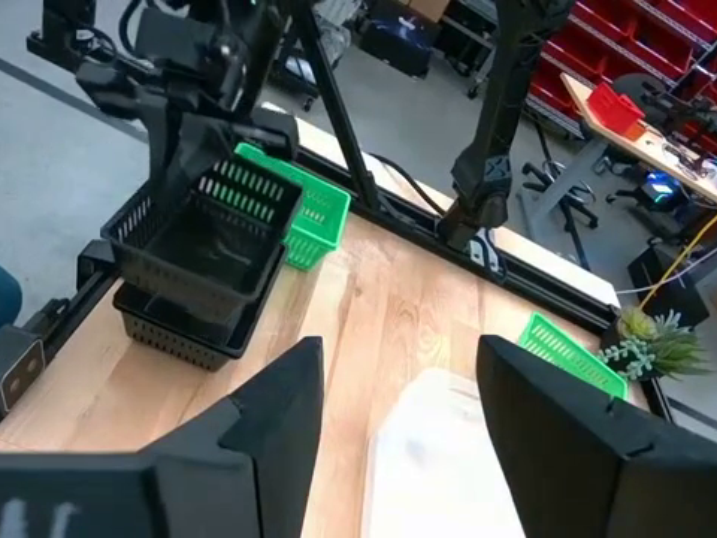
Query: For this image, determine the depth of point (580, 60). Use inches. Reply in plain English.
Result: The distance between the camera and point (580, 60) comes out to 143.2 inches.
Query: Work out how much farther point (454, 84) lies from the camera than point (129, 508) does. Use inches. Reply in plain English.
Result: Taking point (129, 508) as the reference, point (454, 84) is farther away by 152.8 inches.
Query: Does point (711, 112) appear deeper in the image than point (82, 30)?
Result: yes
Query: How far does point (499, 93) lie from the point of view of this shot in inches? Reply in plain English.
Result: In this image, the depth of point (499, 93) is roughly 22.6 inches.
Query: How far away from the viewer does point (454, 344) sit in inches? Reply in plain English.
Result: Point (454, 344) is at a depth of 23.7 inches.
